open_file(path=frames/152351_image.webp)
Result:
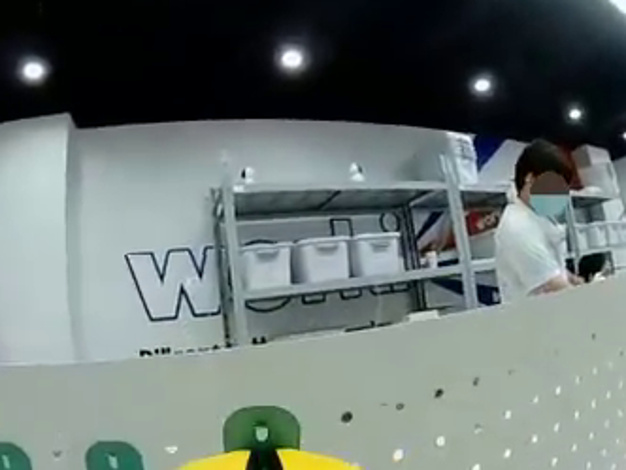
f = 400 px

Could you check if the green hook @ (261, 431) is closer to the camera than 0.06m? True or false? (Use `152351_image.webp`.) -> false
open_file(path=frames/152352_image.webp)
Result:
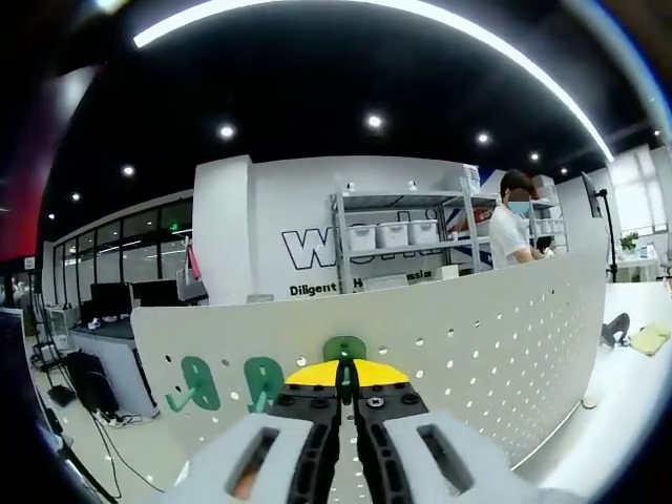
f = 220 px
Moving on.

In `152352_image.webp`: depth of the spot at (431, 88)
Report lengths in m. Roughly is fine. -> about 1.8m
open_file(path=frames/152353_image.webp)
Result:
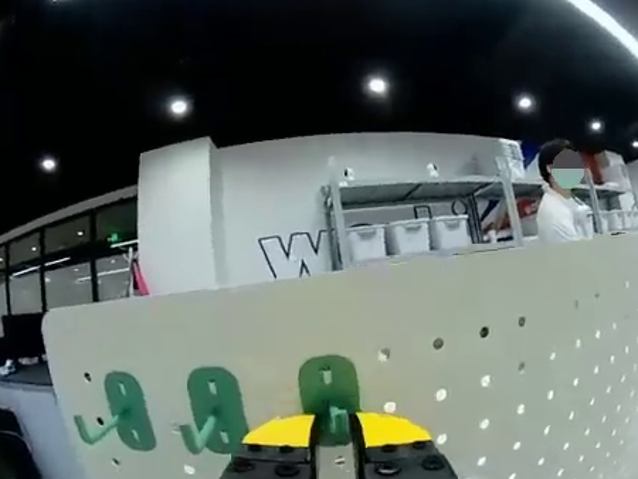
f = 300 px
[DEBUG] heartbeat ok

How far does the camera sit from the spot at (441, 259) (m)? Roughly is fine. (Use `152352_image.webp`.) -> about 2.8m
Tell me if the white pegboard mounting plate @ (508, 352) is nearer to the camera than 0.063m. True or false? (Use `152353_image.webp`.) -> false
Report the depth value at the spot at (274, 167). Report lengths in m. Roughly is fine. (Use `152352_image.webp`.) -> about 2.6m
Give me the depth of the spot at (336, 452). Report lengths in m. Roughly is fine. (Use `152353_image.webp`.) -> about 0.1m
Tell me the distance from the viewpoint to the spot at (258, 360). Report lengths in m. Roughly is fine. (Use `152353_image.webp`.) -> about 0.1m
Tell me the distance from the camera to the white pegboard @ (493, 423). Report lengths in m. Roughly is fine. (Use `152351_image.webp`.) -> about 0.2m
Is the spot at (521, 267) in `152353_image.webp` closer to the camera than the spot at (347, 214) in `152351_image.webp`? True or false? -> true
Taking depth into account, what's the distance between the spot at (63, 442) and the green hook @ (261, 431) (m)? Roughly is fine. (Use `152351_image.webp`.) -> about 0.1m
